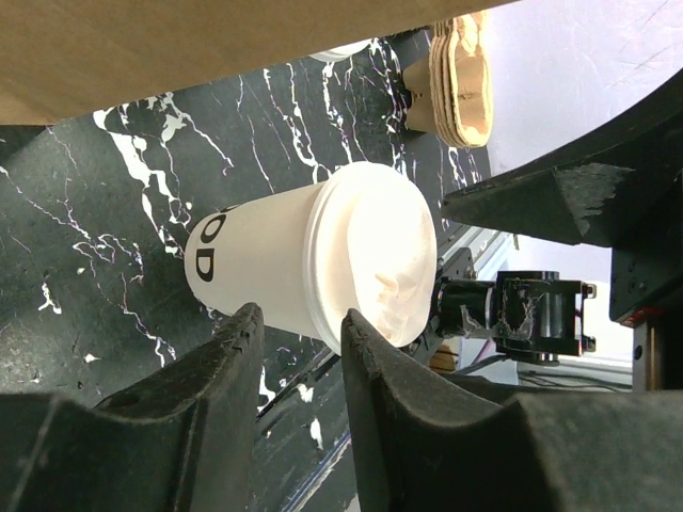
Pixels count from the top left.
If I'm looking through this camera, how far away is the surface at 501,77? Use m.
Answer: 0.662 m
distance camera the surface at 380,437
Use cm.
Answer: 7.4 cm
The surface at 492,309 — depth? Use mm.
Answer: 472 mm
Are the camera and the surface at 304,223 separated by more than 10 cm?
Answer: Yes
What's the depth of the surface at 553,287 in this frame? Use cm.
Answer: 42.3 cm
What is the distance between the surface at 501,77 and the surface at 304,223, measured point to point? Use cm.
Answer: 57.6 cm
